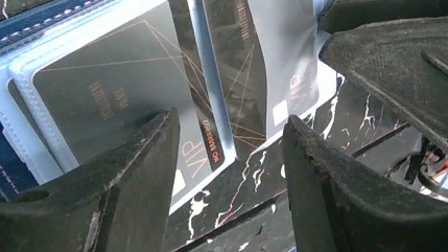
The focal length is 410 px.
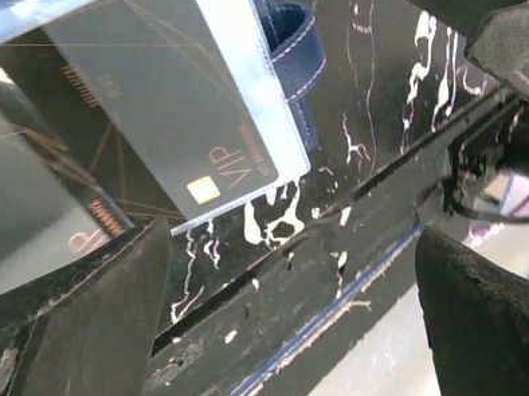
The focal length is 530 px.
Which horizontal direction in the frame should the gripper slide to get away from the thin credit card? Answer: right
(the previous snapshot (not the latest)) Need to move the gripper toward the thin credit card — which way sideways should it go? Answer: left
